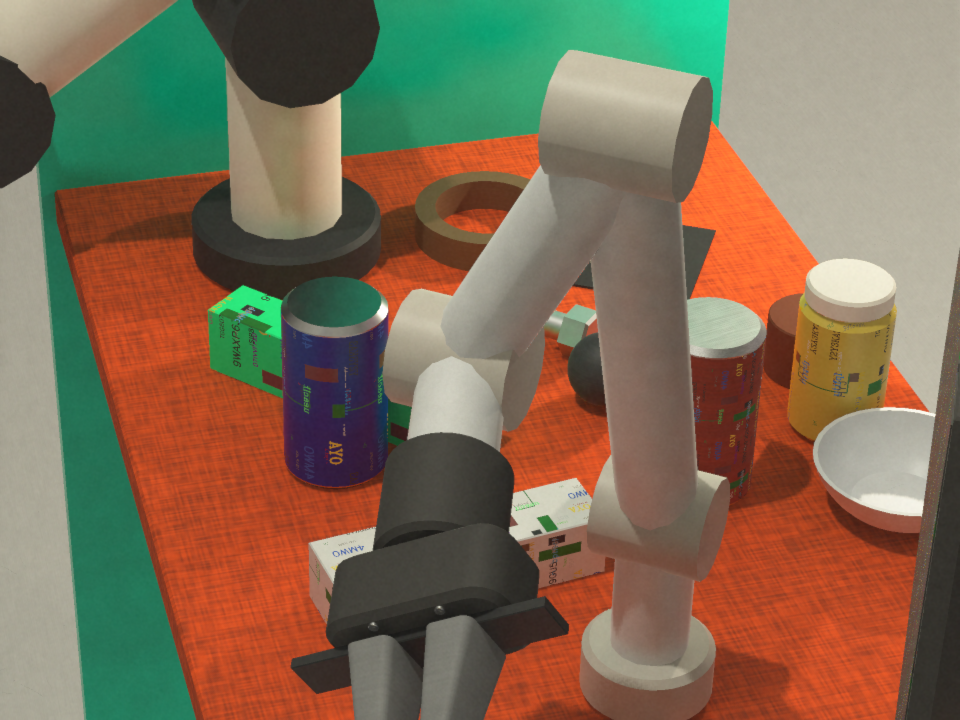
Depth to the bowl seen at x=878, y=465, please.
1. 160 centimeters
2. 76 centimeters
1
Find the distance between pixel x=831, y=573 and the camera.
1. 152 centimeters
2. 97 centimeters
1
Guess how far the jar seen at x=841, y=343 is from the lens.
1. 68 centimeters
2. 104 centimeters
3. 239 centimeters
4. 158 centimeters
4
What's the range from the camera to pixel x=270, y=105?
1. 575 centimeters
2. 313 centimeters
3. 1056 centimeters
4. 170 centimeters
4
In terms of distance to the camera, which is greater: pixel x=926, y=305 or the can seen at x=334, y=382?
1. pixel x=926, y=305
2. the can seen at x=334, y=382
1
